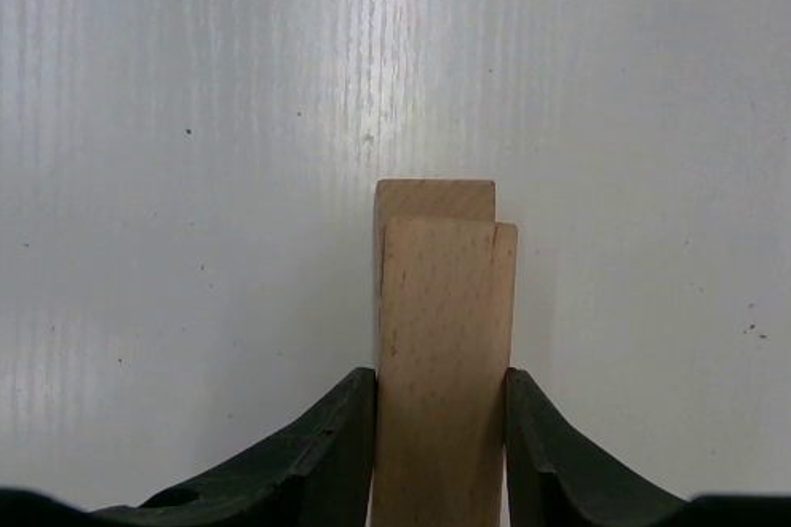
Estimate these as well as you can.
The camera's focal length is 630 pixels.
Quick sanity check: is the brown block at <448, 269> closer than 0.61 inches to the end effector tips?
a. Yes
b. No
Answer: b. No
